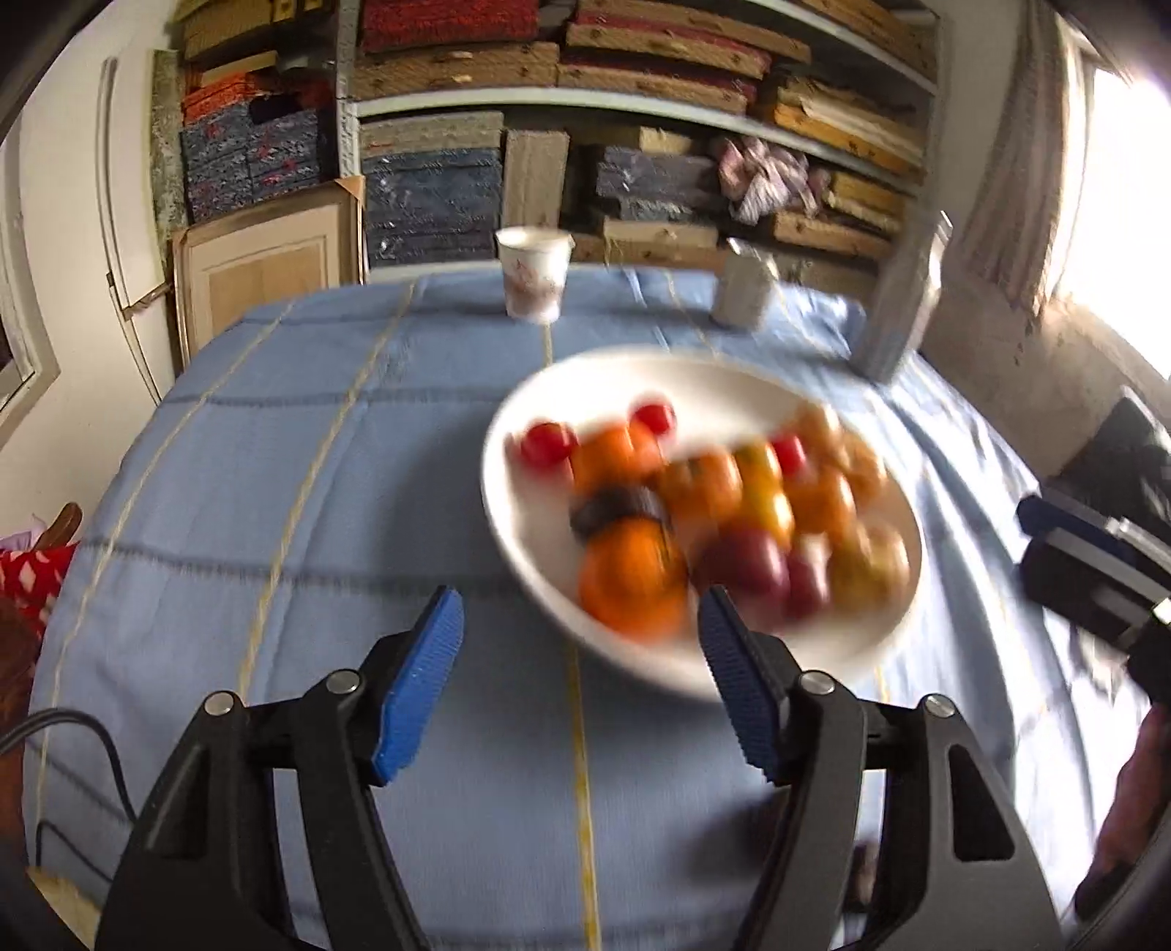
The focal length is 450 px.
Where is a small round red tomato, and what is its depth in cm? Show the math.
Location: (547, 444)
Opposite edges: (531, 468), (561, 423)
Size in the image = sqrt((561 - 531)^2 + (468 - 423)^2) = 54 px
Physical size ≈ 2.9 cm
Distance = focal length * physical size / size in the image = 450 * 2.9 / 54 = 24.2 cm
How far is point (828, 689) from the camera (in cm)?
6.8
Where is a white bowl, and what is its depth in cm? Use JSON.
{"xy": [725, 401], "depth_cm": 31.6}
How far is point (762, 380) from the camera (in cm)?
31.2
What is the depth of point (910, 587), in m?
0.183
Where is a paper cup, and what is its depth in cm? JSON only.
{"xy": [534, 255], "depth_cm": 37.0}
